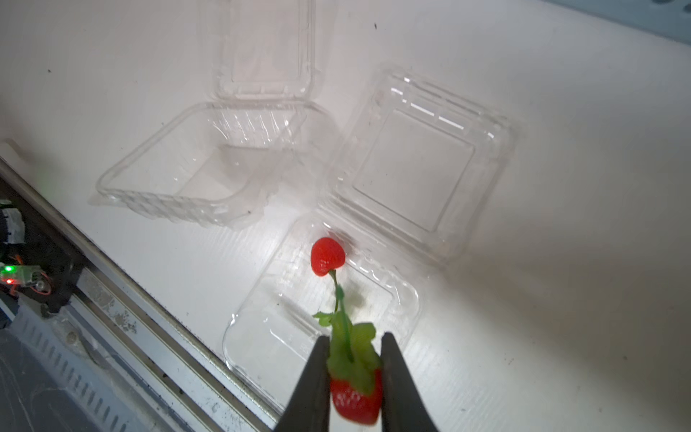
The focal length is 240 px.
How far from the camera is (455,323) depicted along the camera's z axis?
0.558ft

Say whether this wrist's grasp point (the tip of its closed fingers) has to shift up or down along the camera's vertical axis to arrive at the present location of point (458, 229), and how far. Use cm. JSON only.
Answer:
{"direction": "up", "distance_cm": 4.0}

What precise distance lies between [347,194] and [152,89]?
219 mm

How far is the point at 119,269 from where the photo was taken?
0.798 feet

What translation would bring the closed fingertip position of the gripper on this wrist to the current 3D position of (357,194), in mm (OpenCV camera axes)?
(8, -64, 92)

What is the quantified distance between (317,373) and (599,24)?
0.252m

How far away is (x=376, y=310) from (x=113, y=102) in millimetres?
319

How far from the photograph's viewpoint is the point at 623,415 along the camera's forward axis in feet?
0.489

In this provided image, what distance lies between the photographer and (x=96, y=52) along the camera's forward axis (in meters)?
0.255

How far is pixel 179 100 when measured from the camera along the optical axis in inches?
8.94

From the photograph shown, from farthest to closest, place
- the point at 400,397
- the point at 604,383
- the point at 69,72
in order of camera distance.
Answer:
the point at 69,72, the point at 604,383, the point at 400,397

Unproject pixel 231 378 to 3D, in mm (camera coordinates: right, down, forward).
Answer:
(-99, 132, 208)

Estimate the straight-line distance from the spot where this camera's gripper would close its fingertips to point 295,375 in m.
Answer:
0.128

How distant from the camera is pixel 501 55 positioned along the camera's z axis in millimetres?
171

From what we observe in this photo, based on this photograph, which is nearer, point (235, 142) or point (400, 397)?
point (400, 397)

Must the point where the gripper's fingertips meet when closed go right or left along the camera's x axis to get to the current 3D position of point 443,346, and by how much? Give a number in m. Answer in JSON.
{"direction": "right", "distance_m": 0.068}

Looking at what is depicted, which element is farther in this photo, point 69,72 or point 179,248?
point 69,72

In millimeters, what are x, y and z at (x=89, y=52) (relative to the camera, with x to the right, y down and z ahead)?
(-274, -160, 257)

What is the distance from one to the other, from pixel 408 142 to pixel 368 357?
14.2cm

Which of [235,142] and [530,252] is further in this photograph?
[235,142]

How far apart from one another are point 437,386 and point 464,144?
16.1 centimetres

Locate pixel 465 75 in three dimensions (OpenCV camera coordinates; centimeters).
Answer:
(8.5, -9.3, 17.5)

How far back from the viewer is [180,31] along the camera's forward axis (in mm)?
230

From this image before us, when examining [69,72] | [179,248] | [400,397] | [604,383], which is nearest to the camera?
[400,397]

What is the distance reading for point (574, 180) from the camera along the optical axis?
0.159 meters

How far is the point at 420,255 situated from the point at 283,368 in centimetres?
13.9

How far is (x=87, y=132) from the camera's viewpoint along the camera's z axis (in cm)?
25.2
